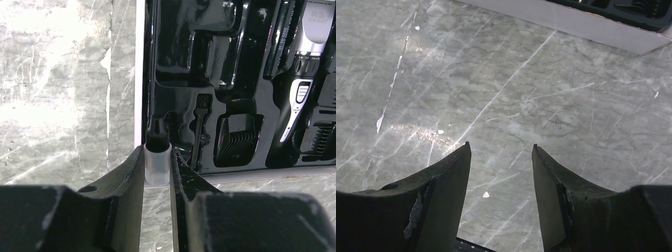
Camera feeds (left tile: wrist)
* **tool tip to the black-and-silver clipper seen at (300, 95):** 166 millimetres
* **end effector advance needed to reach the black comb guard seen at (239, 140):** 49 millimetres
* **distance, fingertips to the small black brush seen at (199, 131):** 67 millimetres
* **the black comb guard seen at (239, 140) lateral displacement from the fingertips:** Right 83 millimetres
